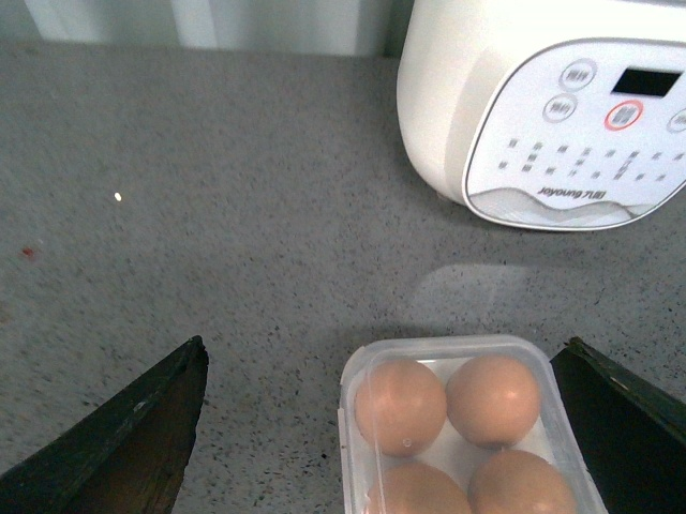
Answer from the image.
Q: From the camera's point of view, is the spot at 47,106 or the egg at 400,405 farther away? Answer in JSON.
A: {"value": "spot at 47,106"}
